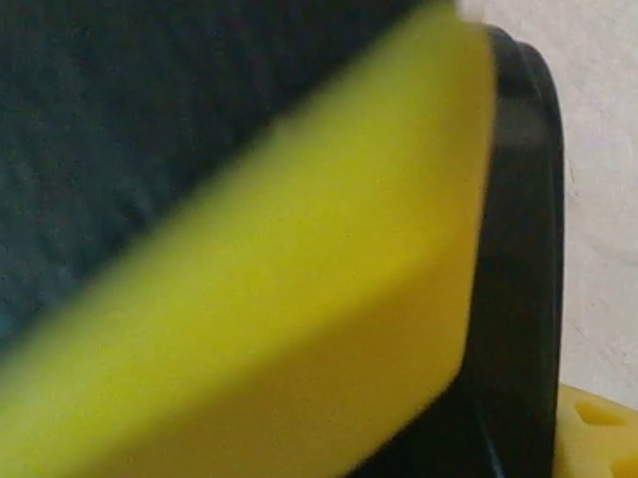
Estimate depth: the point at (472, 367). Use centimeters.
About 6.8 centimeters from the camera.
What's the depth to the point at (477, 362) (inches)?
Looks like 2.7 inches.
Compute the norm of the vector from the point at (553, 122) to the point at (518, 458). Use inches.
Somewhere around 1.4 inches.
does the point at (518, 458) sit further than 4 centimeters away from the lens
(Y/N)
Y
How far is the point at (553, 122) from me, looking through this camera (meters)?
Around 0.066 meters.
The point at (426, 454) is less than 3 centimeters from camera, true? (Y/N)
N
